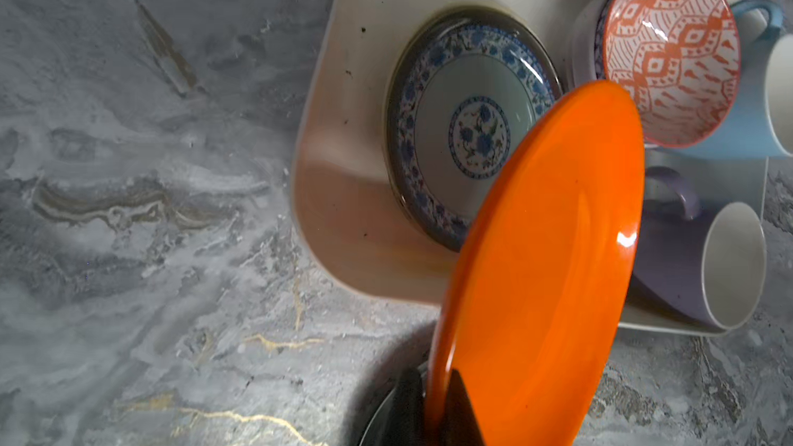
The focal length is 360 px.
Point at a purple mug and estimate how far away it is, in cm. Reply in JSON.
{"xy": [702, 251], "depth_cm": 24.4}
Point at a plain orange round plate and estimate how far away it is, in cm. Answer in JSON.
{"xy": [533, 304], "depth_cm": 14.7}
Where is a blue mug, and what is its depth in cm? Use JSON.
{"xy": [790, 101], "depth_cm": 27.7}
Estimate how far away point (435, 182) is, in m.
0.236
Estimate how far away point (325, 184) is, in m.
0.227
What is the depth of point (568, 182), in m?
0.141
